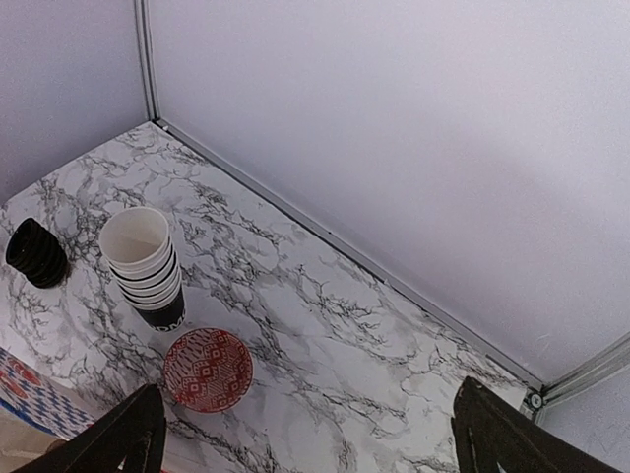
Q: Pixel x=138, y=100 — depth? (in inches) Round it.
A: In camera coordinates, pixel x=138, y=100 has a depth of 34 inches.
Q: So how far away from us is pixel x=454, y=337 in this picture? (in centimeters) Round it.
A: The estimated depth of pixel x=454, y=337 from the camera is 53 centimeters.
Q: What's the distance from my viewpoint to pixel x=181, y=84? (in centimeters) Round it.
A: In camera coordinates, pixel x=181, y=84 has a depth of 75 centimeters.
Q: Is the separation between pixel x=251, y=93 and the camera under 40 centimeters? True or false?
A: False
